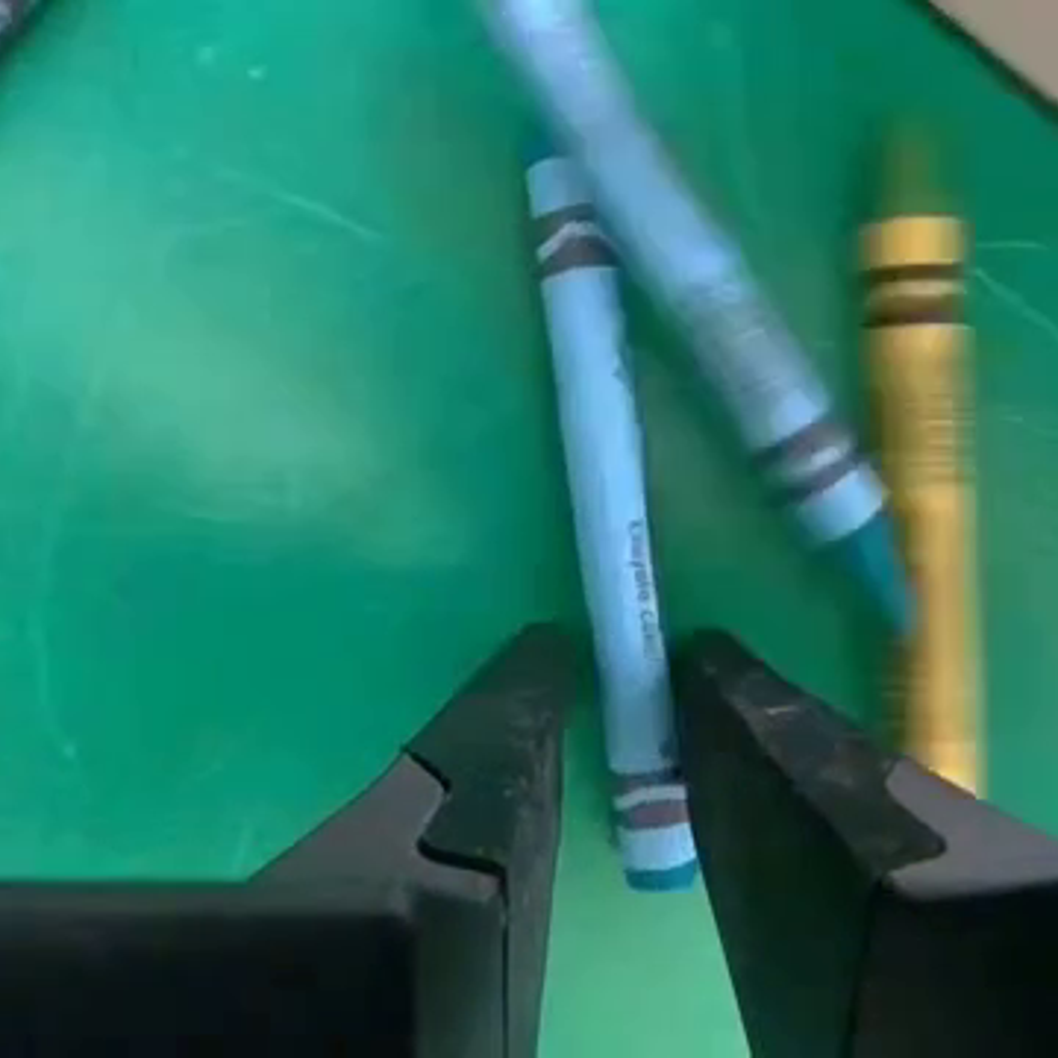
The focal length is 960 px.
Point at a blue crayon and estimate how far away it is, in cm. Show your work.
Pixel: (601, 430)
Endpoints: (562, 160), (663, 888)
Span in the image = √((663 − 562)² + (888 − 160)²) = 735 px
True span ≈ 8.0 cm
Depth = focal length × true span / span in the image = 960 × 8.0 / 735 = 10.4 cm
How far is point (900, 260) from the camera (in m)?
0.105
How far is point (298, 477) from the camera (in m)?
0.107
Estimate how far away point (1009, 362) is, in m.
0.108
